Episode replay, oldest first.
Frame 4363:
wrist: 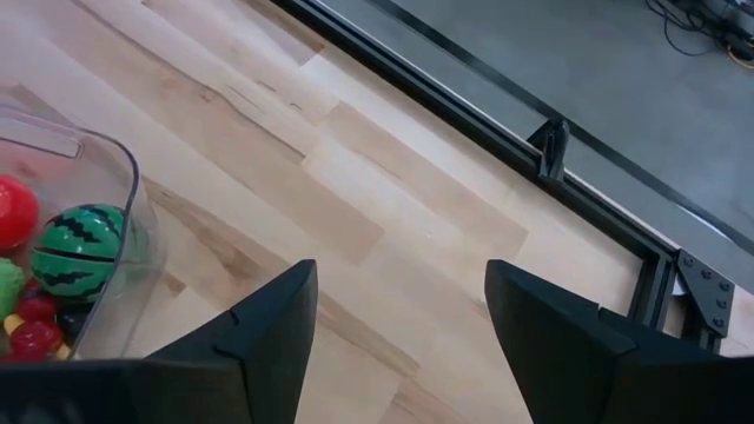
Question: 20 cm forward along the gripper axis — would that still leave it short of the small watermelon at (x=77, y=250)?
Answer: Nope

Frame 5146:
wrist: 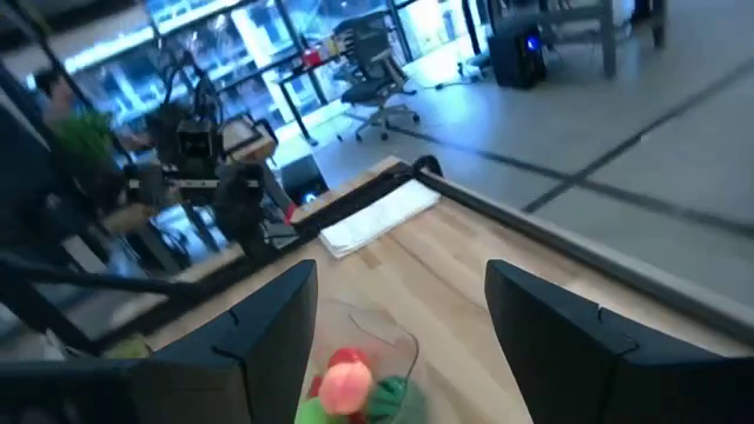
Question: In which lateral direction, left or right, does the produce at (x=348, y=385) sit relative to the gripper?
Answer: Left

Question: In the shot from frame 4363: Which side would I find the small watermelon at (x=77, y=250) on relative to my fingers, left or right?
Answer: Left

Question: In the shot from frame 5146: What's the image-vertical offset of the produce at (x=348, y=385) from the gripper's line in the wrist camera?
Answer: Down 25.1 cm

